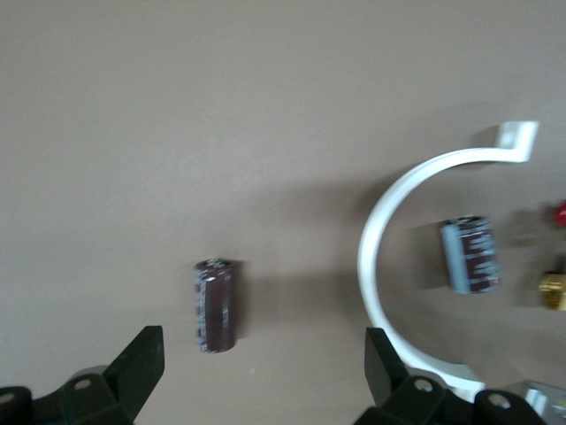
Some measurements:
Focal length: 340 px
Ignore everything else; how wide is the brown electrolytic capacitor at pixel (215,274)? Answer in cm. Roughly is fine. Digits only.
3
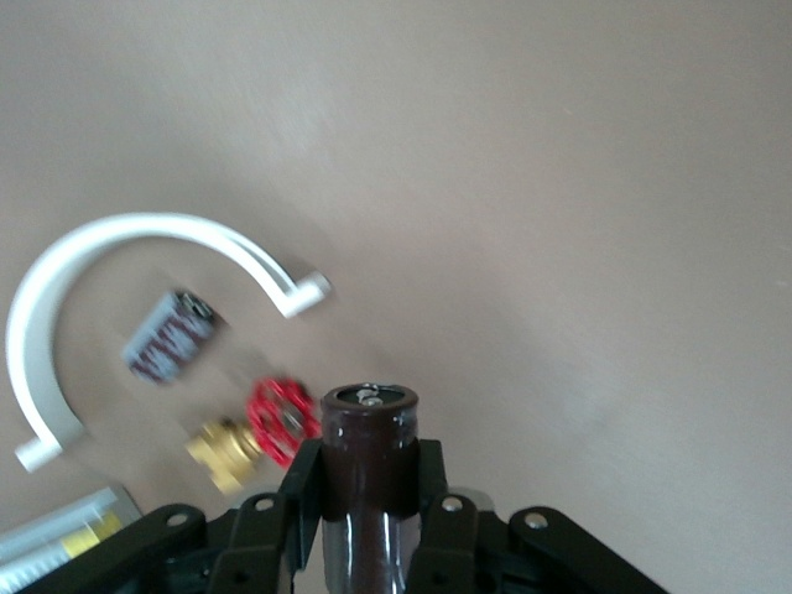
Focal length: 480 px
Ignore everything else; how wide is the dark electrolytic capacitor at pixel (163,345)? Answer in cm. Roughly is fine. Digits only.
3
